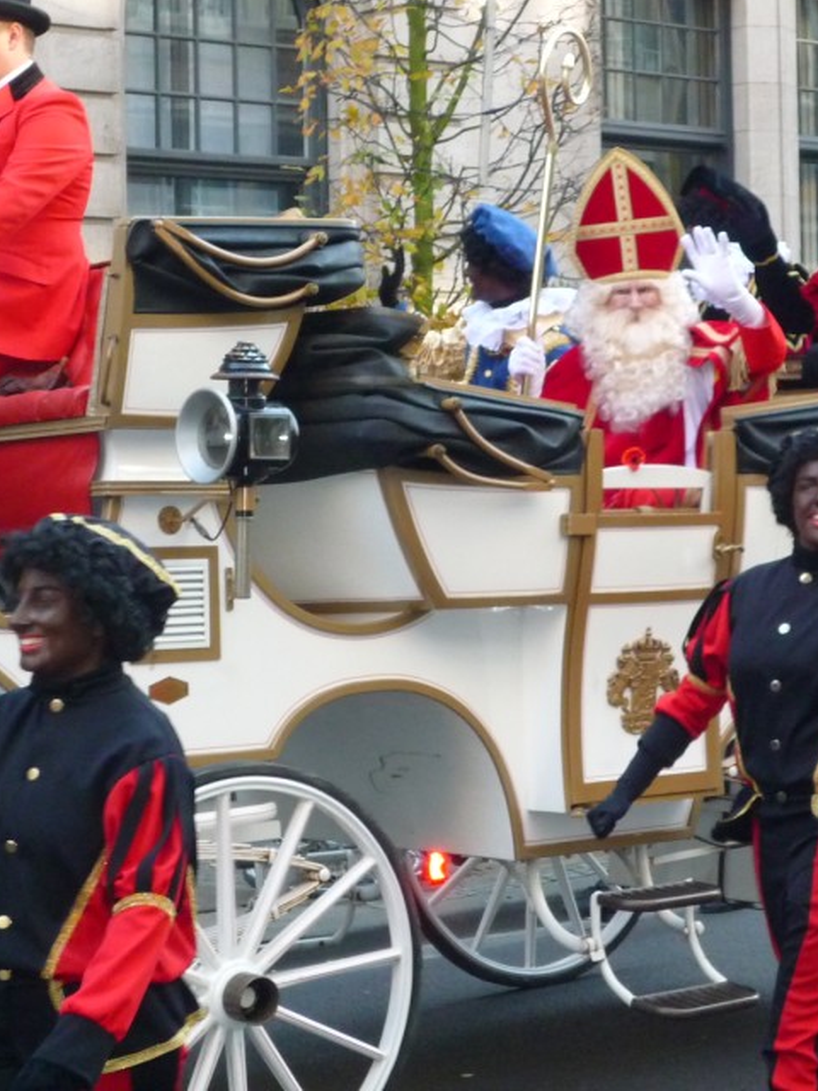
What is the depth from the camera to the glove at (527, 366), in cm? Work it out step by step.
Edges: (526, 334), (526, 395)
Actual size across the line of sight ~ 16.3 cm
Size in the image = 395 - 334 = 61 px
Focal length ~ 2820 px
Distance = focal length * actual size / size in the image = 2820 * 16.3 / 61 = 753.5 cm
